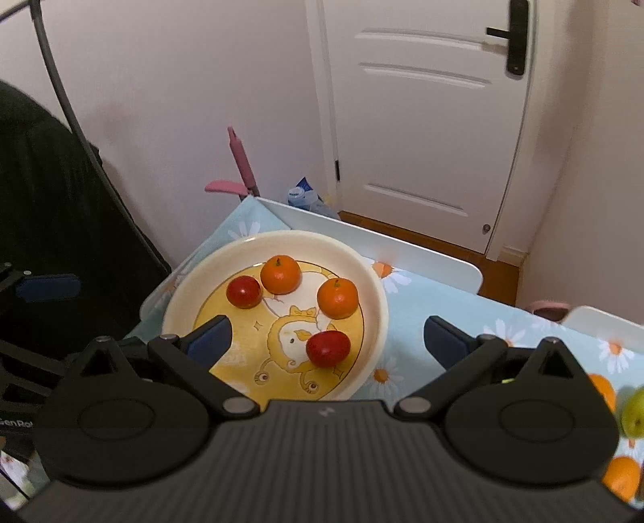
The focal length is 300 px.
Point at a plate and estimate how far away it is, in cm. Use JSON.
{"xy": [267, 364], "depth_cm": 24.1}
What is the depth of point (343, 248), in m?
0.288
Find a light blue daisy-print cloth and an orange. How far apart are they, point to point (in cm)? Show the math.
Light blue daisy-print cloth: at (405, 367), depth ≈ 23.2 cm
Orange: at (338, 293), depth ≈ 25.3 cm
Gap in the image plane ≈ 8.4 cm
Depth gap = 25.3 − 23.2 = 2.1 cm
Distance = √(gap in the image plane² + depth gap²) = √(8.4² + 2.1²) = 8.7 cm
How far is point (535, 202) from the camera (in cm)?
95.9
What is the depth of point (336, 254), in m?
0.294
